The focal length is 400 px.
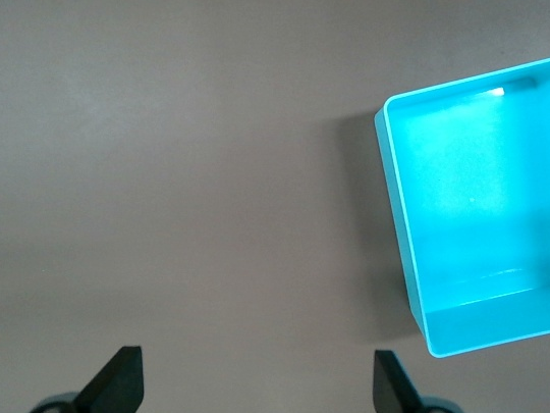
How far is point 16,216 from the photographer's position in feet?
1.862

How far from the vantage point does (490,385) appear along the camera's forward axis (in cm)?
57.9

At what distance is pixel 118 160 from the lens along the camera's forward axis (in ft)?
1.807

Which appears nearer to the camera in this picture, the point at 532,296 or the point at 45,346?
the point at 532,296

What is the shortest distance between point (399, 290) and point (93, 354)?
1.530 ft

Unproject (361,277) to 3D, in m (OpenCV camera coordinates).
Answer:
(0.124, 0.103, 0.562)

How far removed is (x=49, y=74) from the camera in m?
0.537

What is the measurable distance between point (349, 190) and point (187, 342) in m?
0.326

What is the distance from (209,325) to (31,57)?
0.441m

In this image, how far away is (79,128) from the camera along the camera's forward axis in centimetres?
54.6

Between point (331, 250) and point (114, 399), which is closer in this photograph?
point (114, 399)

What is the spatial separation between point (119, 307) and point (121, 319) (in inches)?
0.75

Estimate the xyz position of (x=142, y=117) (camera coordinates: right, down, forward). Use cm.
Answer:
(-18.0, -12.0, 54.1)

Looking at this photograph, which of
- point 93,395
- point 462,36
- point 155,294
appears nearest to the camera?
point 93,395

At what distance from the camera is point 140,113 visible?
54.1cm

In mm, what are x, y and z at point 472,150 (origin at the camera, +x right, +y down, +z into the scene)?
(270, -77, 530)

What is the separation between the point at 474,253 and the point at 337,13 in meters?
0.379

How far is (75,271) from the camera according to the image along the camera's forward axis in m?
0.576

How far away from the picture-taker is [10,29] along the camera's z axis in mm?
531

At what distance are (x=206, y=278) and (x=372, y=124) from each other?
318 millimetres

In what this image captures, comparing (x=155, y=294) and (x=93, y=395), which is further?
(x=155, y=294)

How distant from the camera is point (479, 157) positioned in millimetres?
531

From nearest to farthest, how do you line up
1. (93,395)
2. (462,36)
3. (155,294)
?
(93,395)
(462,36)
(155,294)
